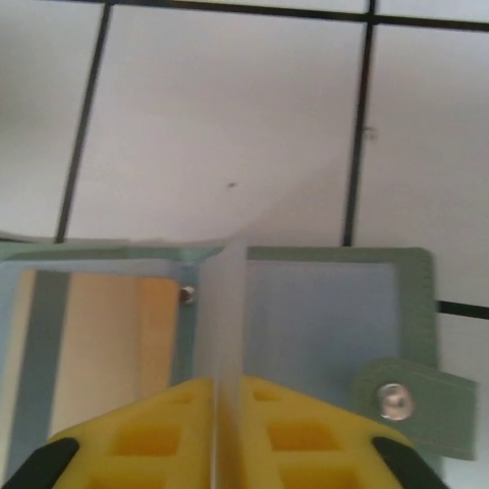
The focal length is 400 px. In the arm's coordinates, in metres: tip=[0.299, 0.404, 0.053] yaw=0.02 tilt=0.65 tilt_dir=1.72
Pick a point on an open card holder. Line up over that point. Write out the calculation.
Open card holder: pixel (322, 307)
Where the gripper would land: (235, 375)
Offset right in the picture ≈ 0.028 m
Offset up in the picture ≈ 0.021 m
Picture right, in the arm's axes = (cos(yaw), sin(yaw)) = (cos(0.02), sin(0.02)) = (1.000, 0.020)
Picture up, in the arm's axes = (-sin(yaw), cos(yaw)) = (-0.020, 1.000)
Move = offset right × picture right + offset up × picture up = 0.028 × (1.000, 0.020) + 0.021 × (-0.020, 1.000) = (0.028, 0.022) m
Goal = tip + move = (0.299, 0.404) + (0.028, 0.022) = (0.327, 0.426) m
Length of the move = √(0.028² + 0.022²) = 0.036 m
Lined up before the move (within 0.02 m)? 0.036 ≥ 0.02, so no
